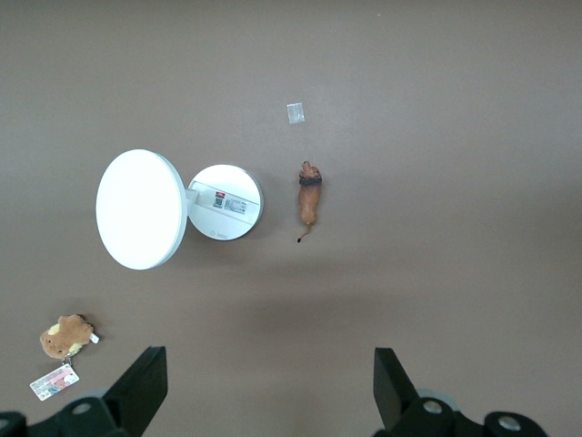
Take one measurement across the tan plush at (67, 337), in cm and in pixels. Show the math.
Physical size ~ 5.8 cm
Edges: (55, 325), (79, 350)
Size in the image = sqrt((79 - 55)**2 + (350 - 325)**2) = 35 px
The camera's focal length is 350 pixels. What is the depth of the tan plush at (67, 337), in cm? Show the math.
Distance = focal length * physical size / size in the image = 350 * 5.8 / 35 = 58.0 cm
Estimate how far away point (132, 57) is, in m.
0.559
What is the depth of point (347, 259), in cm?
58.2
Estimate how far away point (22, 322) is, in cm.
61.9
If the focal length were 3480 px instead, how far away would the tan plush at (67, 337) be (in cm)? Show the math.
Distance = focal length * physical size / size in the image = 3480 * 5.8 / 35 = 576.7 cm
